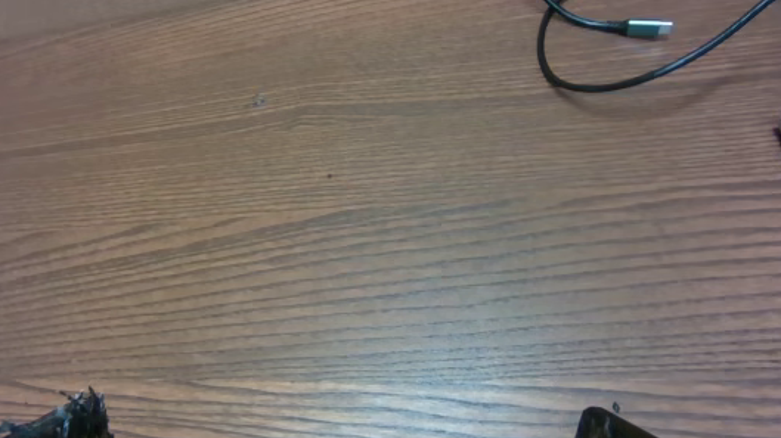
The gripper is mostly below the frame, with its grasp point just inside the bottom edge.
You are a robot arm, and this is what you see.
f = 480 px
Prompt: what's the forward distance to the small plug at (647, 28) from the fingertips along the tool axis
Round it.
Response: 32 centimeters more.

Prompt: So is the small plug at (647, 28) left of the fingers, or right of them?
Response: The small plug at (647, 28)? right.

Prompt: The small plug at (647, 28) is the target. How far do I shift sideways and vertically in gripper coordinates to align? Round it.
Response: You'd move 22 centimeters right and 8 centimeters up.

